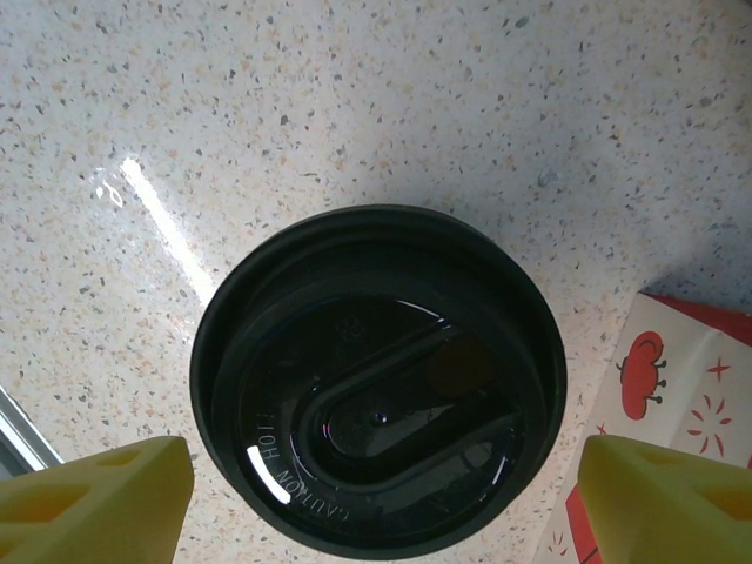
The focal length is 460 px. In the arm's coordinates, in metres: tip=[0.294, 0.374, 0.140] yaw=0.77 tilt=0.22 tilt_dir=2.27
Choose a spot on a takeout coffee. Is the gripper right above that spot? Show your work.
Takeout coffee: pixel (376, 382)
Going straight down, the gripper lands at: (383, 434)
Gap right in the image ≈ -0.001 m
Gap up in the image ≈ 0.013 m
Image right, in the arm's axes = (cos(yaw), sin(yaw)) = (cos(0.77), sin(0.77)) = (0.718, 0.696)
Image up, in the arm's axes = (-sin(yaw), cos(yaw)) = (-0.696, 0.718)
Move = gap right × image right + gap up × image up = -0.001 × (0.718, 0.696) + 0.013 × (-0.696, 0.718) = (-0.010, 0.009) m
New position = tip + move = (0.294, 0.374) + (-0.010, 0.009) = (0.284, 0.383) m
Length of the move = √((-0.010)² + 0.009²) = 0.013 m
Lined up (within 0.02 m)? 0.013 < 0.02, so yes
